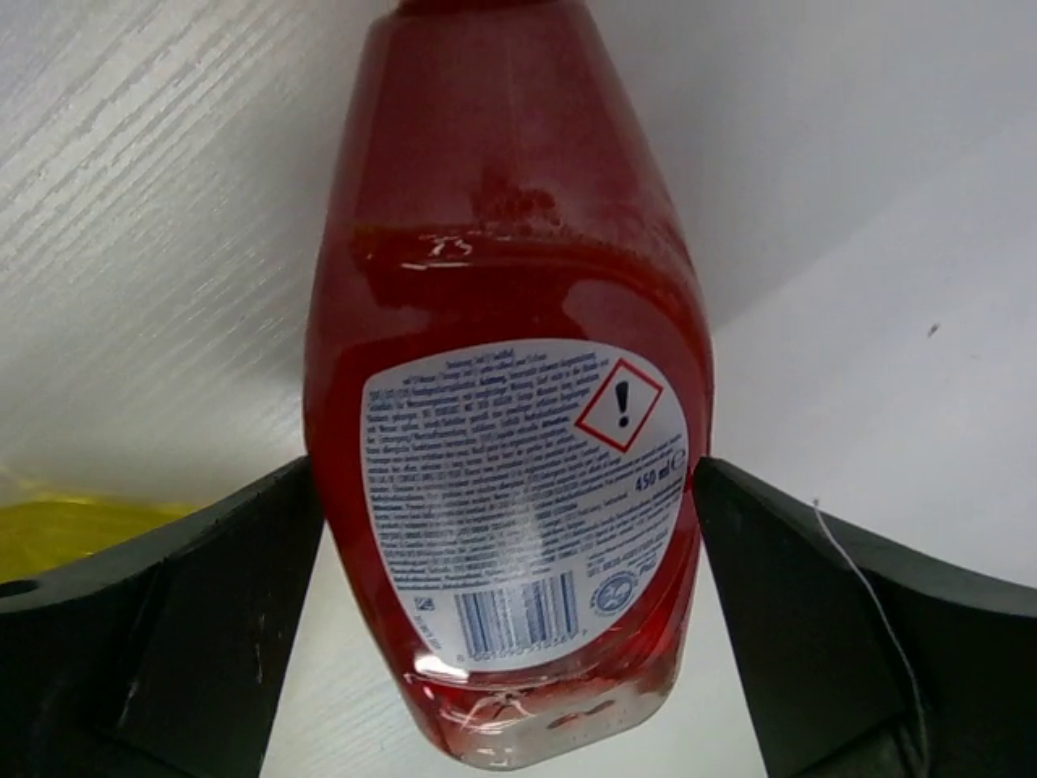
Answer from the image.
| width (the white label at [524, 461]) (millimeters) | 65 |
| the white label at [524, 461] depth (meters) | 0.119 |
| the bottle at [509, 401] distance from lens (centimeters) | 11.2 |
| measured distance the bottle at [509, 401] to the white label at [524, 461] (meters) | 0.013 |
